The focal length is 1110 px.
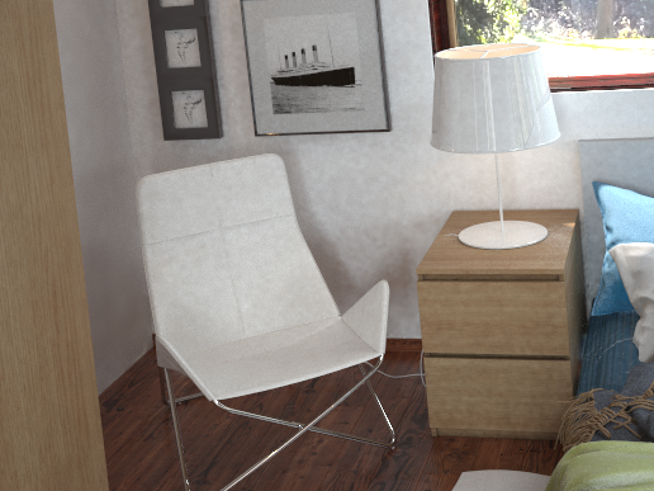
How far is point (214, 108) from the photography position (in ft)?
13.1

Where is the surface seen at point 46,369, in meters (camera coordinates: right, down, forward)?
(-0.62, 0.26, 2.57)

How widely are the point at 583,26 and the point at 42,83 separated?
1.98 meters

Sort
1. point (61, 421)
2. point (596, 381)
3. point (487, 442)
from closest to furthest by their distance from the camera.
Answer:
point (61, 421)
point (596, 381)
point (487, 442)

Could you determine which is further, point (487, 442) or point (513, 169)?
point (513, 169)

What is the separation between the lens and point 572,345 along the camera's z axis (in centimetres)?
333

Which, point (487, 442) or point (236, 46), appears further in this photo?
point (236, 46)

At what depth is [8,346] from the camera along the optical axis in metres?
2.42

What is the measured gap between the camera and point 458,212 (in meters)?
3.85

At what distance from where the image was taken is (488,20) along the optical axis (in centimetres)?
379

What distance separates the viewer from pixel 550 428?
11.0 ft

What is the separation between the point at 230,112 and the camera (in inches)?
159

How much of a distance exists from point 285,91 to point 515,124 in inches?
38.5

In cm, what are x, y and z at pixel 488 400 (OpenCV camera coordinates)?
(47, 44, 338)

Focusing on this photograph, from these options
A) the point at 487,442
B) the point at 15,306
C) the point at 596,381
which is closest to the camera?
the point at 15,306

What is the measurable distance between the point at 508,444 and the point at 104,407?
138cm

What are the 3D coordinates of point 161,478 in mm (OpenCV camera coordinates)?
(-475, 652, 3410)

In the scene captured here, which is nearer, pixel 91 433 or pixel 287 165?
pixel 91 433

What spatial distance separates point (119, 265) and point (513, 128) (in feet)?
5.30

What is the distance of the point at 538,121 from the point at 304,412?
1206 mm

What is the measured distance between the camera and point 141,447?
3614 millimetres

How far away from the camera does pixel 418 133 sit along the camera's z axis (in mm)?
3849

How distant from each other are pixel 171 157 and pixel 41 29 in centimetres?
169
